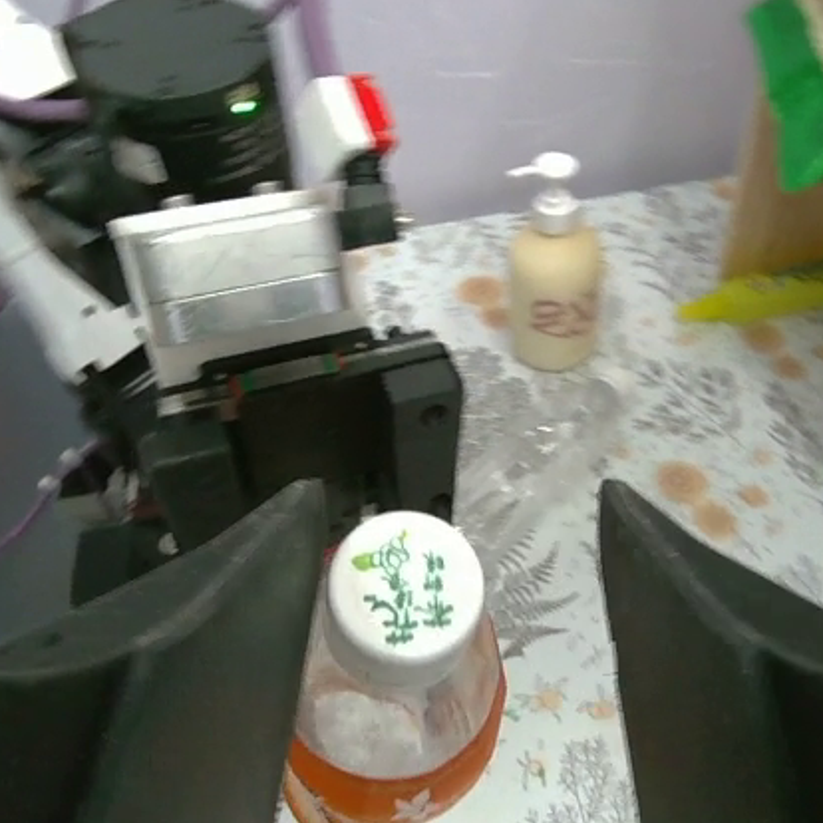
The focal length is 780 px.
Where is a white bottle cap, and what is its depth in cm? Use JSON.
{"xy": [408, 579], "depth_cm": 14.2}
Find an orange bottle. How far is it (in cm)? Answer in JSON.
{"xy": [402, 696], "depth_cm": 14.6}
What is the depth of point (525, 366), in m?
0.694
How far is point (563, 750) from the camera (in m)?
0.481
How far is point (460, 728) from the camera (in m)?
0.162
